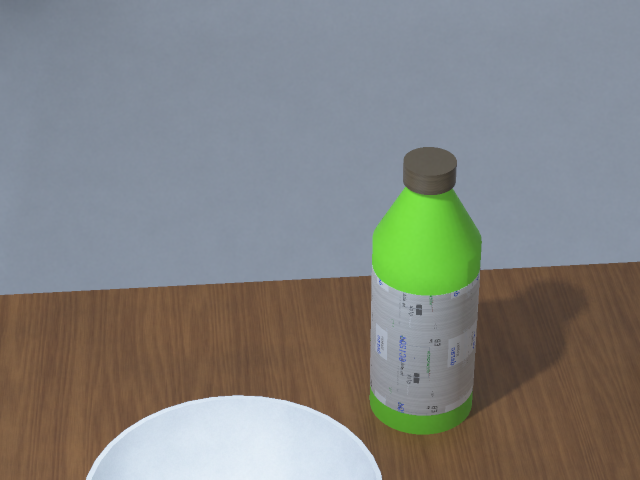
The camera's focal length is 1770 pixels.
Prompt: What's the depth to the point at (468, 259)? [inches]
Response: Roughly 39.5 inches

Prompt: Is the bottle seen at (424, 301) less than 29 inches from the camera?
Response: No

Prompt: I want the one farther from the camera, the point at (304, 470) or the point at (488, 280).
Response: The point at (488, 280)

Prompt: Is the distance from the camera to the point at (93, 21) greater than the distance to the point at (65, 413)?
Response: Yes

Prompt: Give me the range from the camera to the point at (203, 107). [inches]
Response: Roughly 121.0 inches

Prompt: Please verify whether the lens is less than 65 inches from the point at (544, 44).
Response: No

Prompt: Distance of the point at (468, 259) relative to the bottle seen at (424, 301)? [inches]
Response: Roughly 1.4 inches

